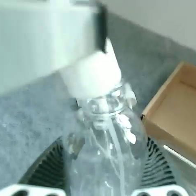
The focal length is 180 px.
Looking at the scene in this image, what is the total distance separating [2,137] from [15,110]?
0.155ft

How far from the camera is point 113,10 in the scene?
52.7cm

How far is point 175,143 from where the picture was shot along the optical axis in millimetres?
217

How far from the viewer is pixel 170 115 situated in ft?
0.934

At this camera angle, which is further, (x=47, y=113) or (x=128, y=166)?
(x=47, y=113)

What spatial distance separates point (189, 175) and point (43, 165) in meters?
0.204

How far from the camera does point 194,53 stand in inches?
15.84

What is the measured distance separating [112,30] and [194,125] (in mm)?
302

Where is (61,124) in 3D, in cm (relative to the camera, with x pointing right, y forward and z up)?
(-5.4, 27.4, -3.8)

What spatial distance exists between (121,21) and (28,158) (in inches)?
16.05

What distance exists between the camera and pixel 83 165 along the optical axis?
0.094 meters

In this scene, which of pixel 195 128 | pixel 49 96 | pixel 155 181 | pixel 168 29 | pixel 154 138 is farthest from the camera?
pixel 168 29

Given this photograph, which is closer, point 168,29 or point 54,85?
point 54,85

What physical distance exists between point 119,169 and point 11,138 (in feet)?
0.688

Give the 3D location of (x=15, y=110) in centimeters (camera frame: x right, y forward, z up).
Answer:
(-12.4, 29.1, -1.9)

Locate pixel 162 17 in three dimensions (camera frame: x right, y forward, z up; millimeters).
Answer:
(154, 431, 193)

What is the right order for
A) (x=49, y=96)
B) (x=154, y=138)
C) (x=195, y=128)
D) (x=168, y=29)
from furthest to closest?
(x=168, y=29) > (x=49, y=96) > (x=195, y=128) > (x=154, y=138)

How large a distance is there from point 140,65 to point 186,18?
15.6 cm

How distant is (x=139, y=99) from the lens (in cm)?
30.8

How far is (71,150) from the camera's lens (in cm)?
9.9

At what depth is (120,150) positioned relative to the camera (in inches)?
3.63

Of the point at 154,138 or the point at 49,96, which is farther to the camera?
the point at 49,96

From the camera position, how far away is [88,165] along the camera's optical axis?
0.093m
